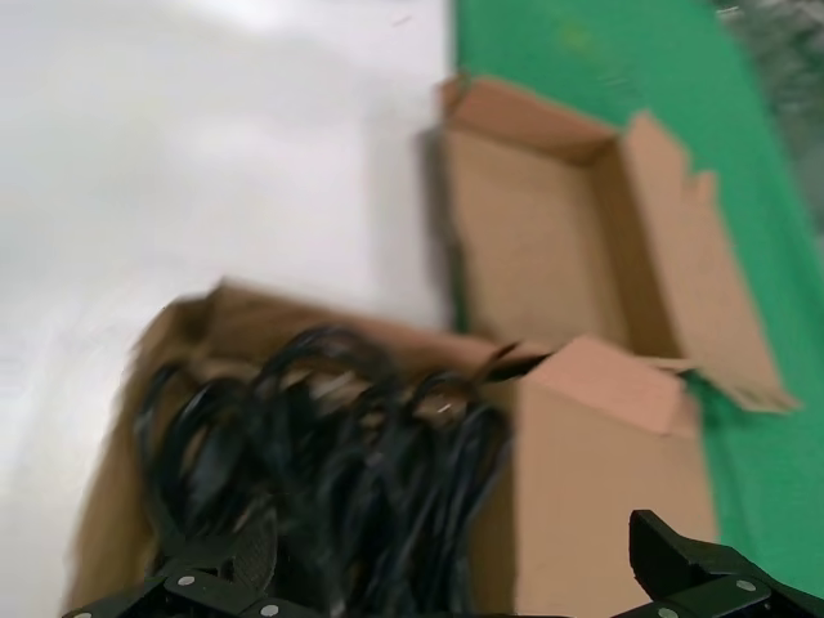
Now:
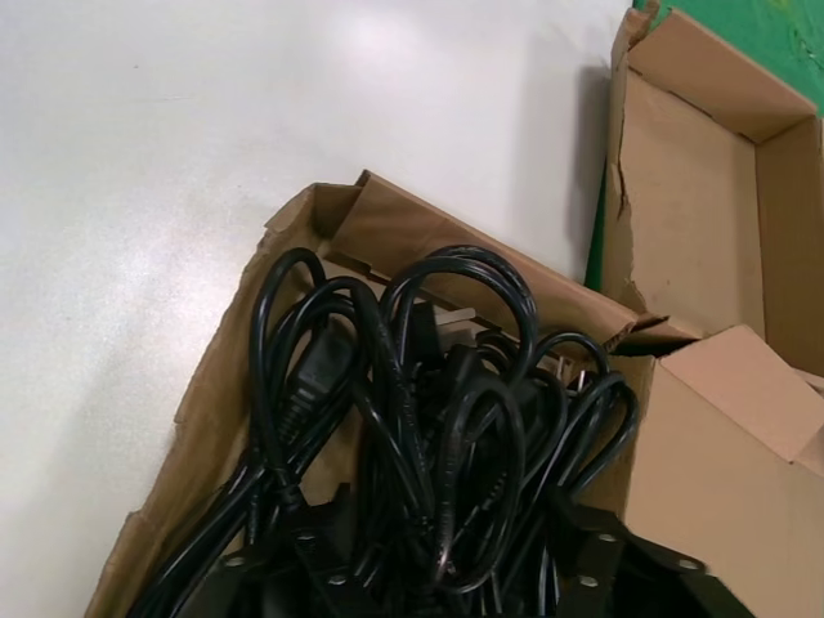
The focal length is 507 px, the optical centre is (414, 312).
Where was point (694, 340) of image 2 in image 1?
[546, 355]
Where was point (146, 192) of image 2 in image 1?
[15, 336]
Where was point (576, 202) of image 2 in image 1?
[432, 253]
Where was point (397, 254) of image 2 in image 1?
[269, 341]
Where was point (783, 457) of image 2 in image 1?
[654, 431]
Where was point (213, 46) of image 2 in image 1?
[61, 186]
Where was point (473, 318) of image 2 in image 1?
[354, 379]
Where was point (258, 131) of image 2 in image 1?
[120, 255]
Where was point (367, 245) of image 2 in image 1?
[240, 339]
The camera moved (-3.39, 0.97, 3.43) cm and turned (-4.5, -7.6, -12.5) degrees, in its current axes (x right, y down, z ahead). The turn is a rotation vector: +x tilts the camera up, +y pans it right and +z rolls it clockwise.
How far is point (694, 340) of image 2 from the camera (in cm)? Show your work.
Match in image 1: (546, 355)
Lens distortion: small
Without the rotation = (546, 355) rotated by (4.5, 7.6, 12.5) degrees = (611, 352)
Parallax in x = 611 - 694 = -83 px
Pixels from centre = 611 - 414 = 197 px
Depth = (focal length * move right - pixels from centre * move ahead) / parallax = (507 * (-3.39) - 197 * 3.43) / (-83) = (-1718.73 - 675.71) / (-83) = -2394.44 / (-83) = 28.8 cm
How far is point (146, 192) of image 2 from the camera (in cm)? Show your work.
Match in image 1: (15, 336)
Lens distortion: small
Without the rotation = (15, 336) rotated by (4.5, 7.6, 12.5) degrees = (120, 223)
Parallax in y = 223 - 192 = 31 px
Pixels from centre = 223 - 312 = -89 px
Depth = (focal length * move down - pixels from centre * move ahead) / parallax = (507 * 0.97 - (-89) * 3.43) / 31 = (491.79 - (-305.27)) / 31 = 797.06 / 31 = 25.7 cm
